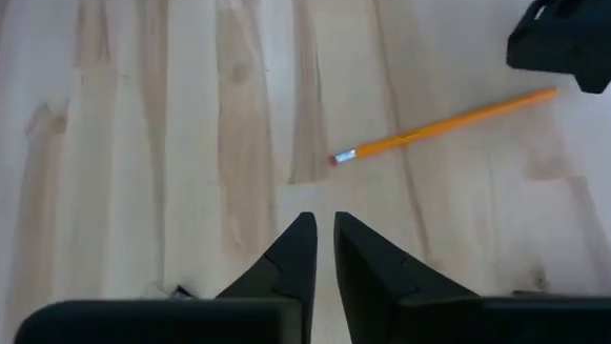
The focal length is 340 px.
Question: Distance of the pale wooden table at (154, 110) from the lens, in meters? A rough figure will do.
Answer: 0.29 m

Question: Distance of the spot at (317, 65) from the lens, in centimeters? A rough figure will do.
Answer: 29 cm

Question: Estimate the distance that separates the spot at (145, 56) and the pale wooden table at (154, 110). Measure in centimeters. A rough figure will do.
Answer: 6 cm

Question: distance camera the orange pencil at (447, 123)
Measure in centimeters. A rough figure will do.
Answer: 26 cm

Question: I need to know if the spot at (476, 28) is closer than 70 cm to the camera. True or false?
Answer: true

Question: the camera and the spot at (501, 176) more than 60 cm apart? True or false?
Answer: false

